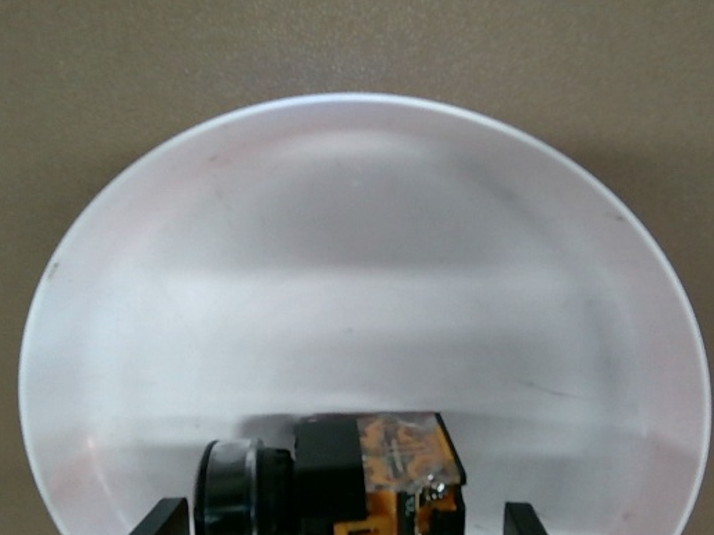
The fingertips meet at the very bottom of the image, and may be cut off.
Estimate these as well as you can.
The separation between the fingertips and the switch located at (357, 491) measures 1.3 inches.
